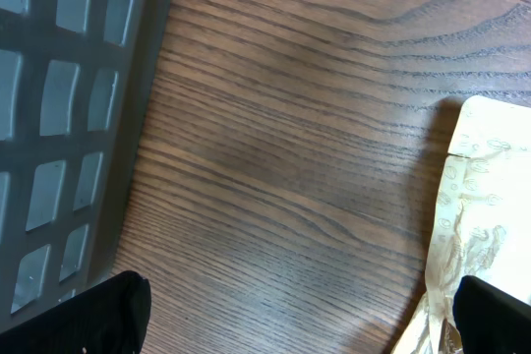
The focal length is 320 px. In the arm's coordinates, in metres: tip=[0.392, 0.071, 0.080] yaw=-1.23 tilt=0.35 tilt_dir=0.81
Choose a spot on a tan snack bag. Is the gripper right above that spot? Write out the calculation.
Tan snack bag: pixel (522, 232)
Going straight down, the gripper lands at: (320, 216)
Offset right in the picture ≈ 0.082 m
Offset up in the picture ≈ 0.009 m, after correcting for the viewing angle (in raw pixels, the point is below the landing spot)
Picture right, in the arm's axes = (cos(yaw), sin(yaw)) = (cos(-1.23), sin(-1.23)) = (0.334, -0.942)
Picture up, in the arm's axes = (-sin(yaw), cos(yaw)) = (0.942, 0.334)
Move = offset right × picture right + offset up × picture up = 0.082 × (0.334, -0.942) + 0.009 × (0.942, 0.334) = (0.036, -0.074) m
New position = tip + move = (0.392, 0.071) + (0.036, -0.074) = (0.428, -0.003) m
Length of the move = √(0.036² + (-0.074)²) = 0.082 m
Lined up (within 0.02 m)? 0.082 ≥ 0.02, so no
